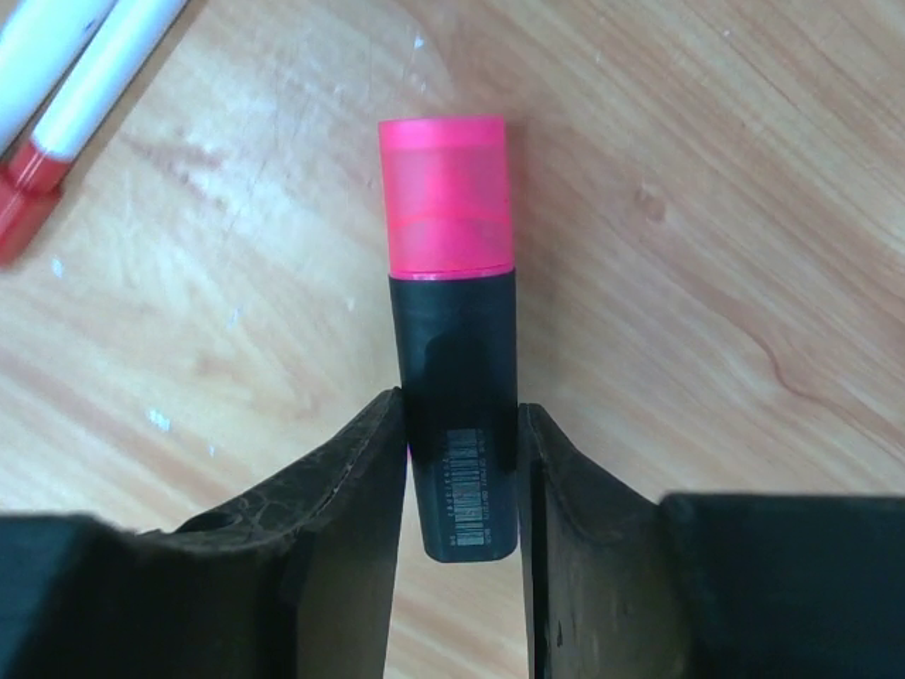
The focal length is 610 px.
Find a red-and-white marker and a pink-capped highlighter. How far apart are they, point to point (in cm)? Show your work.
Red-and-white marker: at (3, 208), depth ≈ 13.5 cm
Pink-capped highlighter: at (444, 156), depth ≈ 11.6 cm
Gap in the image plane ≈ 10.1 cm
Depth gap = 13.5 − 11.6 = 1.9 cm
Total distance = √(gap in the image plane² + depth gap²) = √(10.1² + 1.9²) = 10.3 cm
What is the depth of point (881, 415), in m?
0.159
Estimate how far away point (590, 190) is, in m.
0.142
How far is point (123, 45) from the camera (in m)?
0.127
